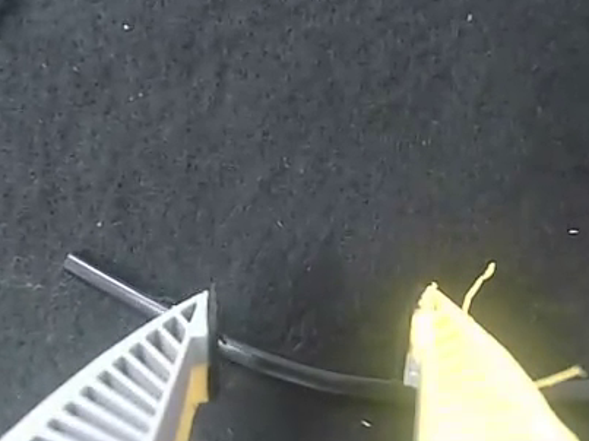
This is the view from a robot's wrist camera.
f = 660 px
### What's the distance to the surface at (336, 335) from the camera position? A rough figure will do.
0.15 metres

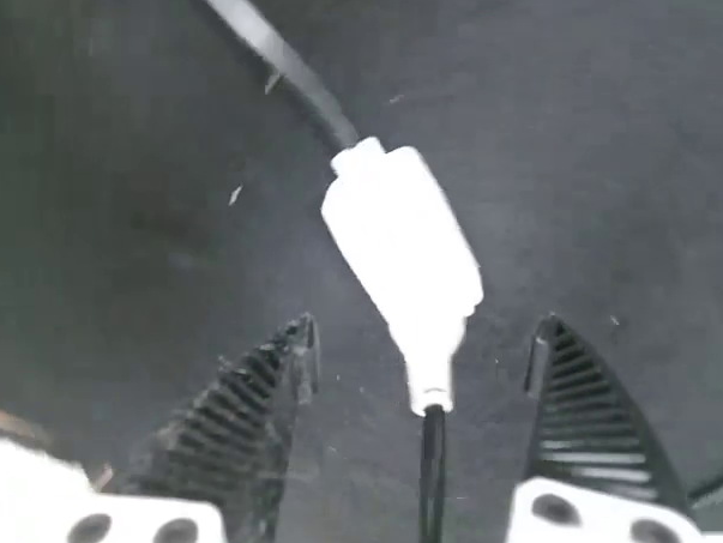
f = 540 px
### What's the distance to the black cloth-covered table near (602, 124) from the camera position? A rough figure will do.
0.15 metres

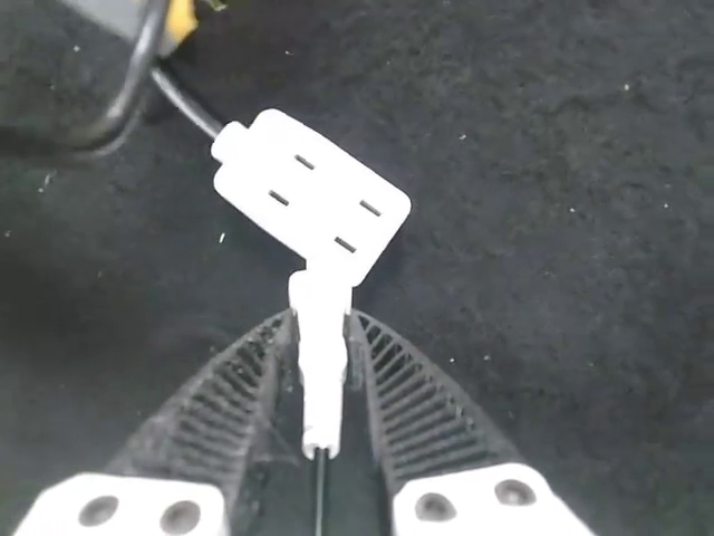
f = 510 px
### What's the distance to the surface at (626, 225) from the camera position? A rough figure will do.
0.15 metres

